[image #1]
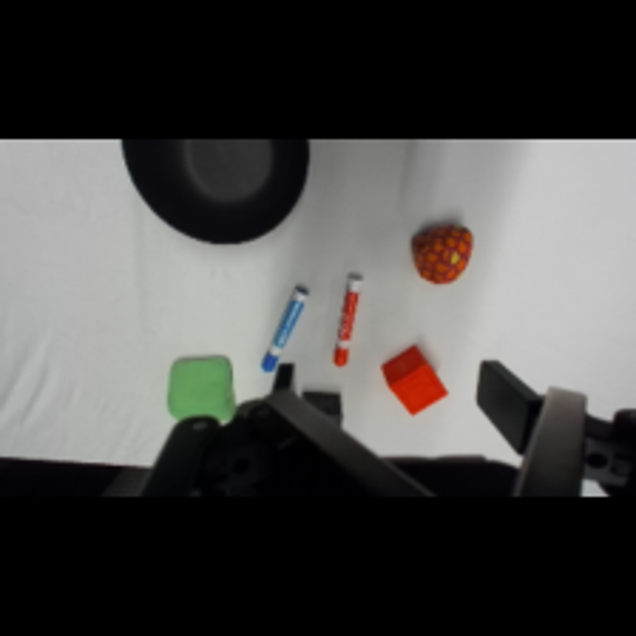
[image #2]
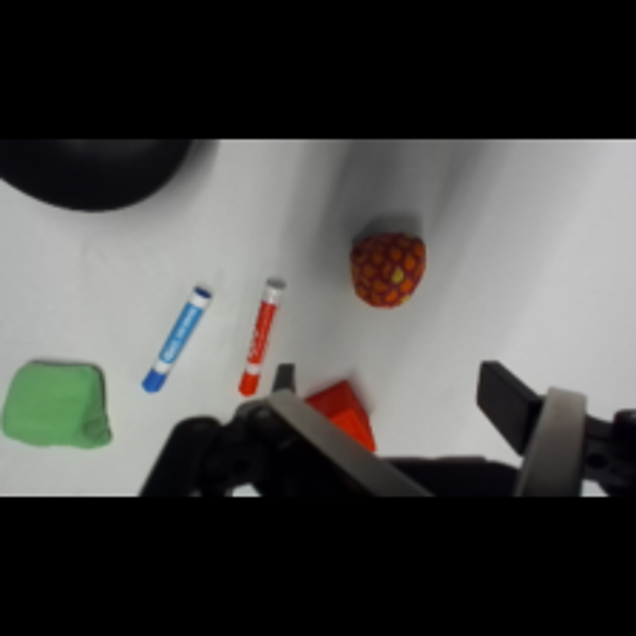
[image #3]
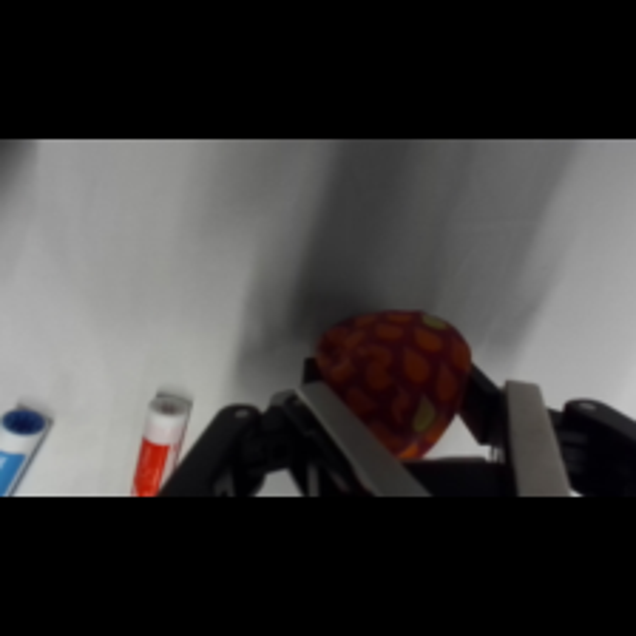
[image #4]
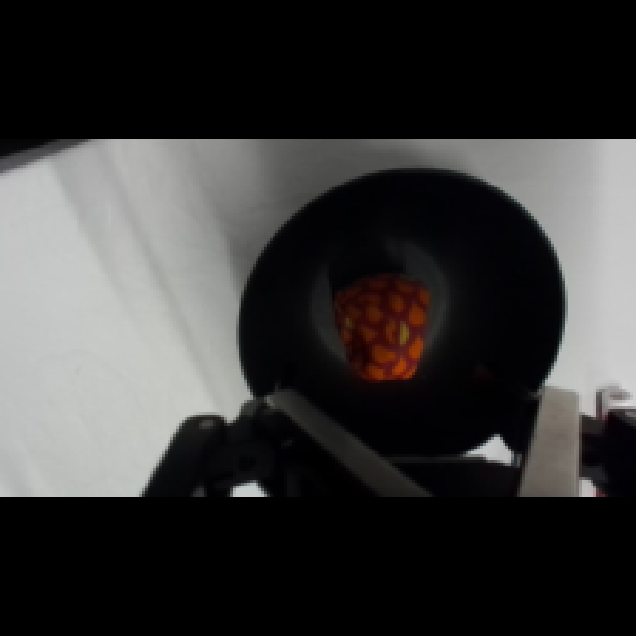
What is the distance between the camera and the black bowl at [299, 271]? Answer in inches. 8.6
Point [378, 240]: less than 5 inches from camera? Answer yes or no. no
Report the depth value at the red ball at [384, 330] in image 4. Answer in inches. 6.9
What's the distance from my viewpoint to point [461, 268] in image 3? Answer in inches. 6.3
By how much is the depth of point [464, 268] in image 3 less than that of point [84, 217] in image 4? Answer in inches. 2.2
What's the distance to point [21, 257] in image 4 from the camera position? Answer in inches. 8.8
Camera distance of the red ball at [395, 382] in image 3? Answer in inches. 4.7
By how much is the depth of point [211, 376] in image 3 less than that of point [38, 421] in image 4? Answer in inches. 3.9
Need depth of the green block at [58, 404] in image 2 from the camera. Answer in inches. 13.1
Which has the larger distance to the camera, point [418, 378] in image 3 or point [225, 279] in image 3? point [225, 279] in image 3
